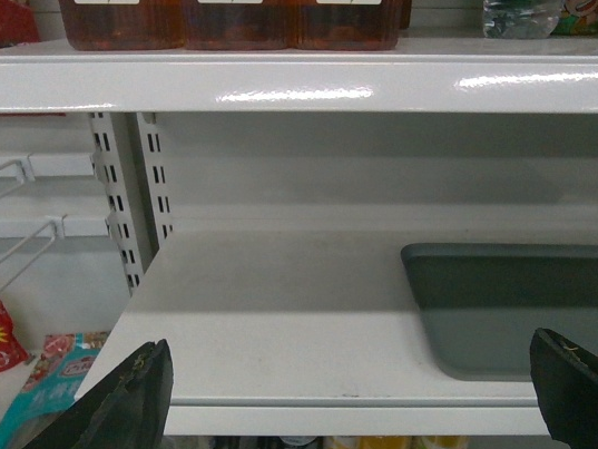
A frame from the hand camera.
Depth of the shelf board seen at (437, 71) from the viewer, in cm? 24.4
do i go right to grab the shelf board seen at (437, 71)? Yes.
